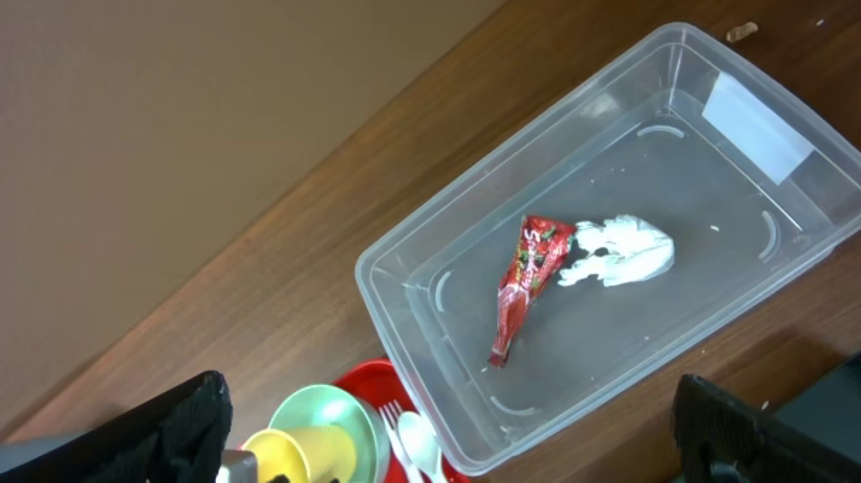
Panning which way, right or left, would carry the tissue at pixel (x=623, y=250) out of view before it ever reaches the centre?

left

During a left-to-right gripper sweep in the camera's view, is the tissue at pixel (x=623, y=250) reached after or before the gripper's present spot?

after

